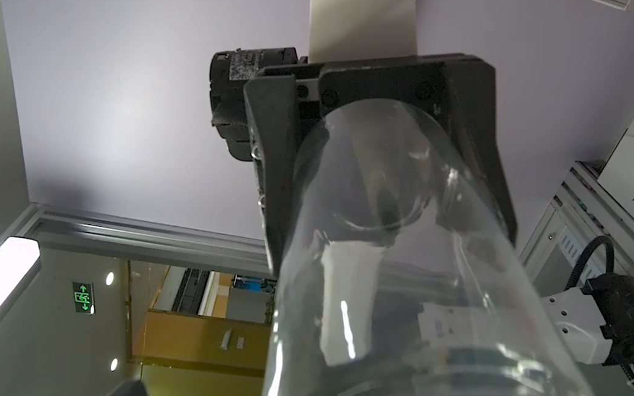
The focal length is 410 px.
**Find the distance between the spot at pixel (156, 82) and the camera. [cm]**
63.9 centimeters

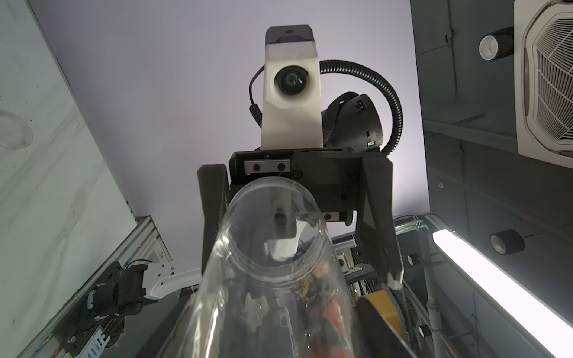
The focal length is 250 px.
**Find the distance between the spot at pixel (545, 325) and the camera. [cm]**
49.0 centimeters

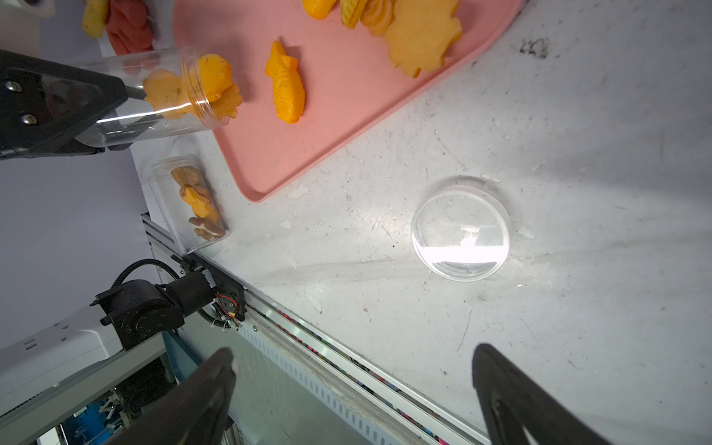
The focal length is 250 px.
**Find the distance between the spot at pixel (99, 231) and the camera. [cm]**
57.1 centimeters

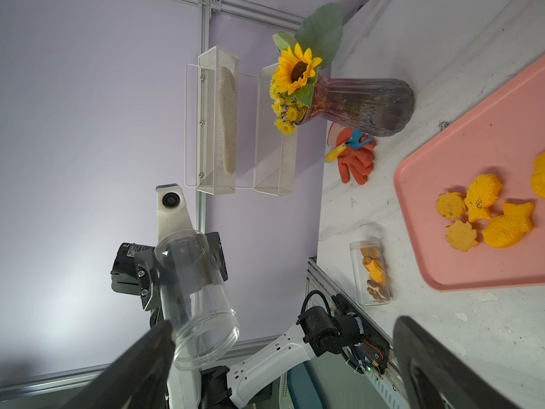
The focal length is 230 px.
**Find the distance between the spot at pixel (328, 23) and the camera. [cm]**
33.3 centimeters

